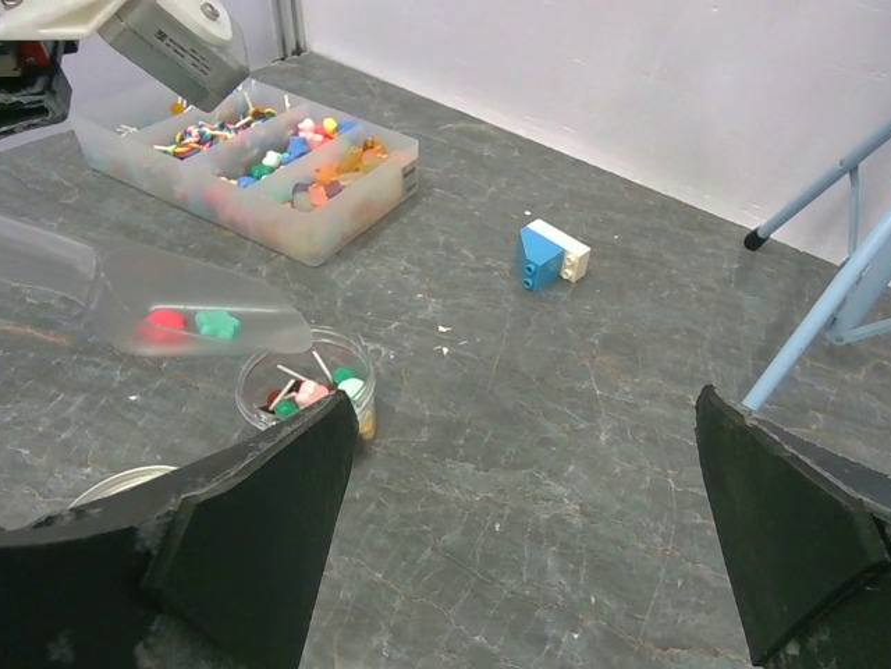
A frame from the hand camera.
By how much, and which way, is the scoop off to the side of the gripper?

Left: 19.2 cm

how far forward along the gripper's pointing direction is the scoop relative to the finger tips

12.1 cm

